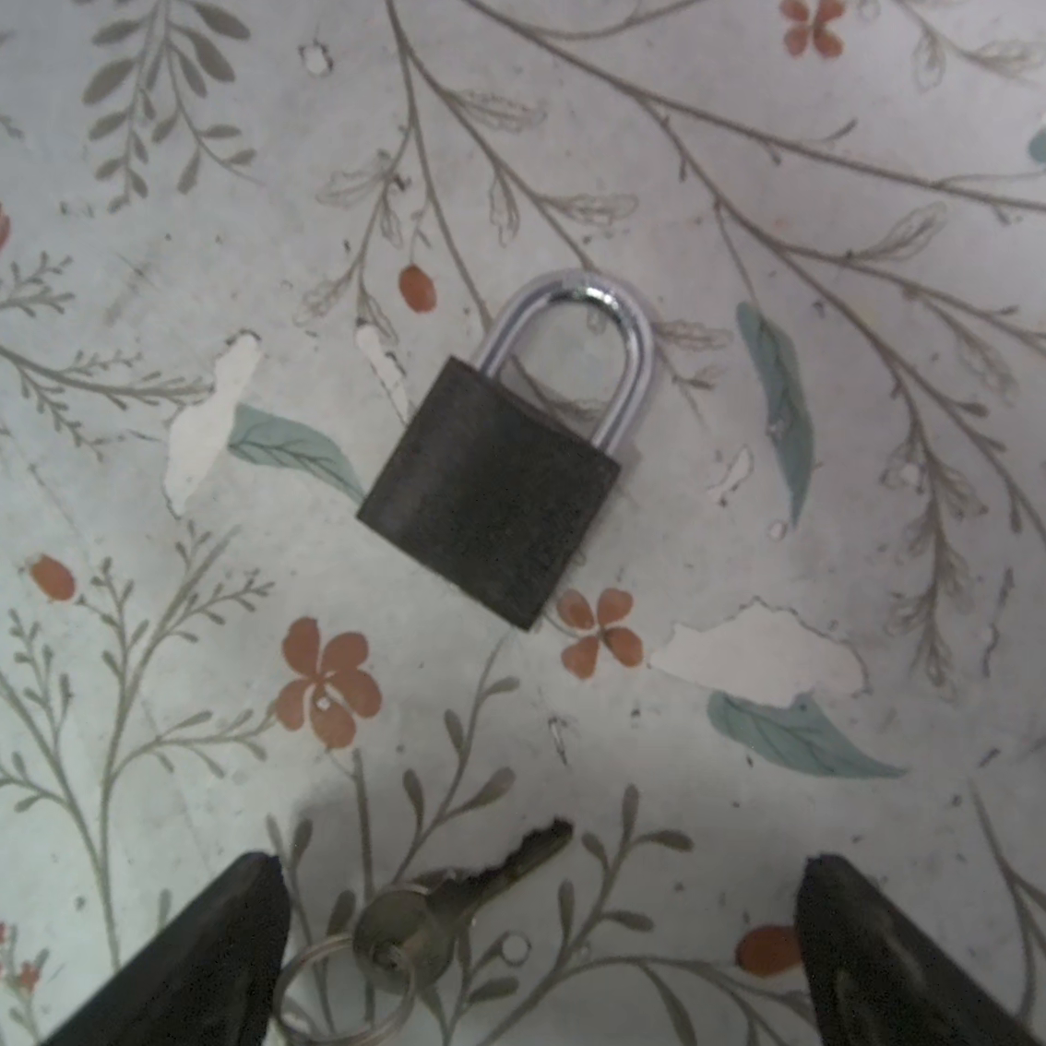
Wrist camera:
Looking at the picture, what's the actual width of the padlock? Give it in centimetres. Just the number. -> 3
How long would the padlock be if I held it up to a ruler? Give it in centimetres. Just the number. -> 5
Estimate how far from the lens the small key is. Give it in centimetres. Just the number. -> 10
